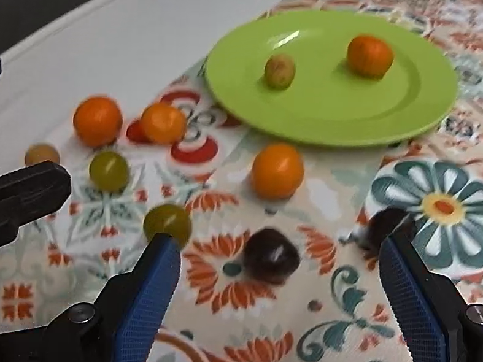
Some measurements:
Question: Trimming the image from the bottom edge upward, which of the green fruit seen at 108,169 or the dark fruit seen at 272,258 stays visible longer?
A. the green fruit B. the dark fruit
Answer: A

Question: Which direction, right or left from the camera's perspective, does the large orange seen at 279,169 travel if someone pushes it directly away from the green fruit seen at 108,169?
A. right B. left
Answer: A

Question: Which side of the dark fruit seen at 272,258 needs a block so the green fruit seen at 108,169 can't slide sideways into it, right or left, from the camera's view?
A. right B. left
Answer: B

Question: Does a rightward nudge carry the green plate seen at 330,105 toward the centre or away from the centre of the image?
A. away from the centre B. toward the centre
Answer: A

